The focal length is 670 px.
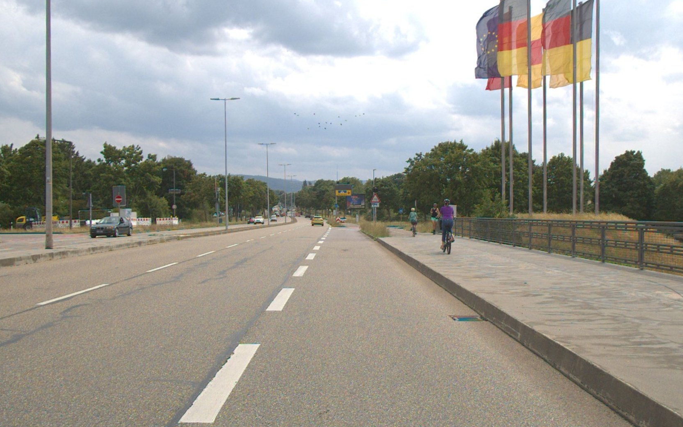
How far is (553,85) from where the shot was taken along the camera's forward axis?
61367 mm

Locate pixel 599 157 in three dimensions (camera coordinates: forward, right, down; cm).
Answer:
(5654, 2211, -455)

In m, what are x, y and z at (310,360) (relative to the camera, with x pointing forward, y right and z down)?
(7.04, -0.32, 1.49)

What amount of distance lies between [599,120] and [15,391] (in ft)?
187

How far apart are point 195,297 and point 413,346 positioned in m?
5.43

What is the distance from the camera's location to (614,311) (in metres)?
8.96

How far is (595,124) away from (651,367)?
2186 inches

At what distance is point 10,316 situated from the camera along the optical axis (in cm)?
971

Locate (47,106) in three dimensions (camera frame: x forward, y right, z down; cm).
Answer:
(2080, -910, -315)

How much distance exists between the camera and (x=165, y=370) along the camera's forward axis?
658cm

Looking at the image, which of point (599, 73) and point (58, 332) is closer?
point (58, 332)

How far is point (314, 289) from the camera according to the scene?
1357 cm

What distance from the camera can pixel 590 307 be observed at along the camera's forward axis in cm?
936

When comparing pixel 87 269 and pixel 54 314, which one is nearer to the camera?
pixel 54 314

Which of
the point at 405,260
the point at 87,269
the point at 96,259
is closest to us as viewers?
the point at 87,269

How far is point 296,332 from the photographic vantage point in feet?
28.6

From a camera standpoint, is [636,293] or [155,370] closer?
[155,370]

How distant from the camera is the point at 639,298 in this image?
10446 millimetres

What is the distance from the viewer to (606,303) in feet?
32.1

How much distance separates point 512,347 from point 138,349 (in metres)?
4.34

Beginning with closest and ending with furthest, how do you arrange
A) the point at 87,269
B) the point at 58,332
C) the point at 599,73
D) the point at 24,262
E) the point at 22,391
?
the point at 22,391, the point at 58,332, the point at 87,269, the point at 24,262, the point at 599,73

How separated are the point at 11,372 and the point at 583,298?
792 centimetres

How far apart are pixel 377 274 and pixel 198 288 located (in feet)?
16.6
